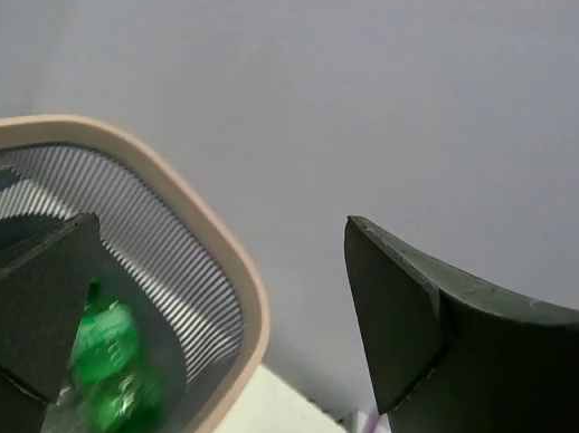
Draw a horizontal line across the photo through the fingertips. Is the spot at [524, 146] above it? yes
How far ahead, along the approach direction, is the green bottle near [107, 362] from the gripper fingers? 4.0cm
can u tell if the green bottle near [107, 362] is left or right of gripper left
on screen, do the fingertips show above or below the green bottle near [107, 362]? above
